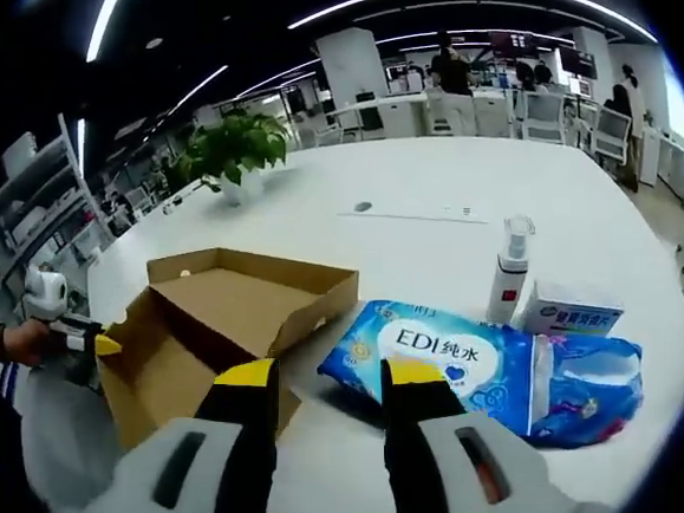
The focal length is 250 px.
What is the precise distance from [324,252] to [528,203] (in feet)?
1.323

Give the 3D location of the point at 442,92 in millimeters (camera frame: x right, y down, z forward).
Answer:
(1114, -1755, 2109)

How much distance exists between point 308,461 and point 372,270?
0.849 ft

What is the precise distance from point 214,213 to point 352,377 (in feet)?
2.564

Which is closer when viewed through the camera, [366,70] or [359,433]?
[359,433]

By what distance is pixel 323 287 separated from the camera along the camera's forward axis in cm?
30.7

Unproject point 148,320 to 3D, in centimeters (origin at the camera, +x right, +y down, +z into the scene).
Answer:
(-31.1, 10.7, 30.3)

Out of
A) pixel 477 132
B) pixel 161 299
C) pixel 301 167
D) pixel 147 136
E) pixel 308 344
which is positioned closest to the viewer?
pixel 308 344

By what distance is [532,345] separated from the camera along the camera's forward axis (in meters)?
0.160

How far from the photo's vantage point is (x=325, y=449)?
0.175m

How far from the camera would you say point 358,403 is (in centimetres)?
20.7

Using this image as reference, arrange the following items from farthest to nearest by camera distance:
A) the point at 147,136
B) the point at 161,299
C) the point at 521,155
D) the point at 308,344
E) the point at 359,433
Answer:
the point at 147,136 → the point at 521,155 → the point at 161,299 → the point at 308,344 → the point at 359,433

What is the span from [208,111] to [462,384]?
644.3 cm

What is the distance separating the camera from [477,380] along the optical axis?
15.5 centimetres

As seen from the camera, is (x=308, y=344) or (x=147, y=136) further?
(x=147, y=136)

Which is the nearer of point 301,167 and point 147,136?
point 301,167

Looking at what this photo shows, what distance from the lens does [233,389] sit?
0.075 m

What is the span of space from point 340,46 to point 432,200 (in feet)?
19.084

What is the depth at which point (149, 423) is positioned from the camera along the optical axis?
187mm

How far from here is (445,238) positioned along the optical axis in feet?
1.197

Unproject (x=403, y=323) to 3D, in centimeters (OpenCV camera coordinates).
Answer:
(5.8, 6.2, 22.2)

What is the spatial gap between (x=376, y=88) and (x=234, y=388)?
5.888 m

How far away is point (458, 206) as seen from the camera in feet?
1.392
